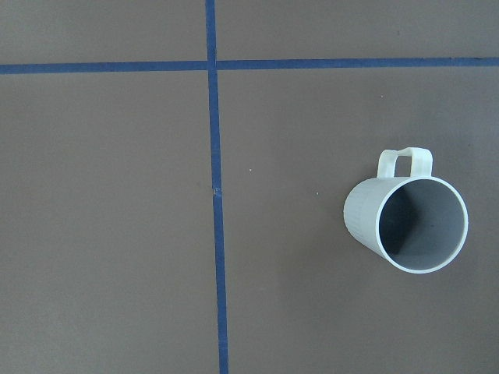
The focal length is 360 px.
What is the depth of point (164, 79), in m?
0.380
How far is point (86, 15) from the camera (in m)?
0.371
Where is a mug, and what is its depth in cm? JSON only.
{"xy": [409, 218], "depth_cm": 38.7}
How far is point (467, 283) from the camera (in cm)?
41.1
